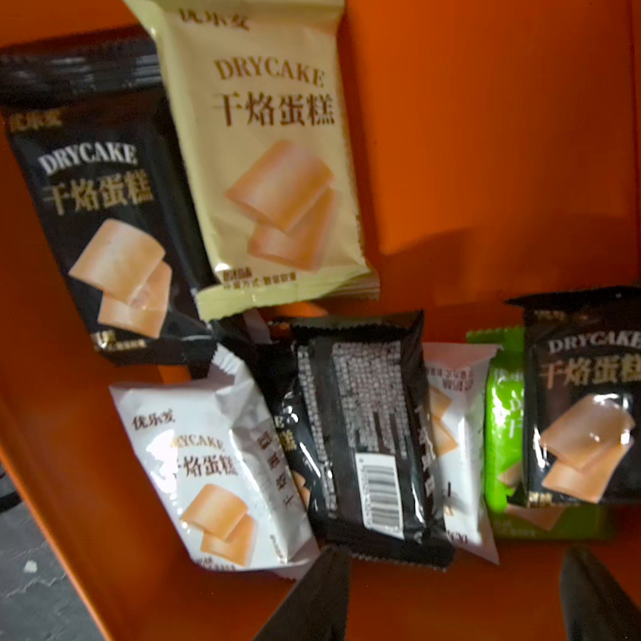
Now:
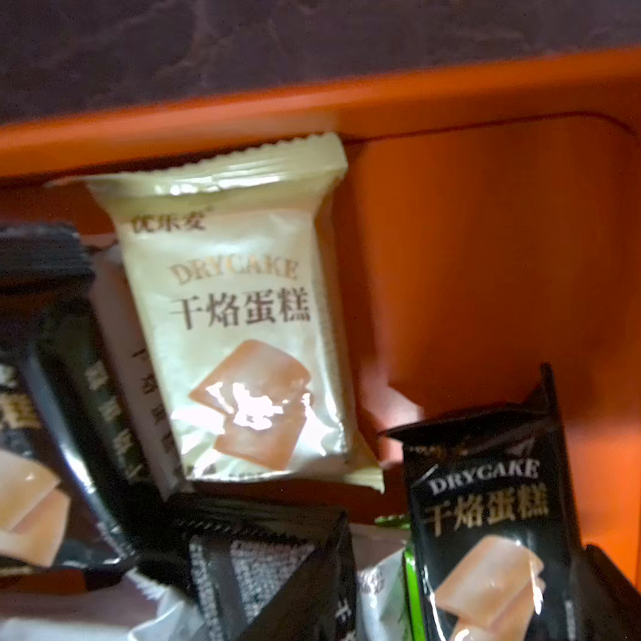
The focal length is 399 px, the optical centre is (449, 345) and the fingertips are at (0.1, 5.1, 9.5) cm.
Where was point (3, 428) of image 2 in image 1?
[128, 204]
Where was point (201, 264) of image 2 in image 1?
[242, 63]
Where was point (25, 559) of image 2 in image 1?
[140, 331]
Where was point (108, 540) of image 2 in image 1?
[199, 315]
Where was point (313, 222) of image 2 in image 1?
[332, 32]
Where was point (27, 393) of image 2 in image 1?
[145, 168]
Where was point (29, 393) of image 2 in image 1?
[146, 168]
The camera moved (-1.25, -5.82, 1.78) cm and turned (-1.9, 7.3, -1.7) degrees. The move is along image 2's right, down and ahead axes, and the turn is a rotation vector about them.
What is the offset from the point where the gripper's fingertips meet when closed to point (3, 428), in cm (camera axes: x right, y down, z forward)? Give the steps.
In image 1: (128, 204)
Lens distortion: small
Corrected for the turn = (128, 204) rotated by (1.9, -7.3, 1.7) degrees = (34, 159)
Parallax in y = 159 - 428 = -269 px
Pixels from centre = 159 - 345 = -186 px
Depth = (focal length · move down - pixels from centre · move ahead) / parallax = (399 · (-5.82) - (-186) · 1.78) / (-269) = (-2322.18 - (-331.08)) / (-269) = -1991.1 / (-269) = 7.4 cm
Right of the camera = (x - centre x) · depth / focal length = (3 - 449) · 7.4 / 399 = -8.3 cm
Down from the camera = (y - centre y) · depth / focal length = (428 - 345) · 7.4 / 399 = 1.5 cm
Offset = (right, down, depth) - fingertips = (-8.3, 1.5, 7.4) - (0.1, 5.1, 9.5) = (-8.4, -3.6, -2.1) cm
Between the fingers? no
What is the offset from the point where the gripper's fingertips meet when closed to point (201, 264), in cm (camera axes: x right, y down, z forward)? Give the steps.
In image 1: (242, 63)
Lens distortion: small, but non-square pixels can throw off triangulation
Depth by eye ≈ 8.5 cm
Right of the camera = (x - centre x) · depth / focal length = (201 - 449) · 8.5 / 399 = -5.3 cm
Down from the camera = (y - centre y) · depth / focal length = (264 - 345) · 8.5 / 399 = -1.7 cm
Offset = (right, down, depth) - fingertips = (-5.3, -1.7, 8.5) - (0.1, 5.1, 9.5) = (-5.4, -6.8, -1.0) cm
Between the fingers? no
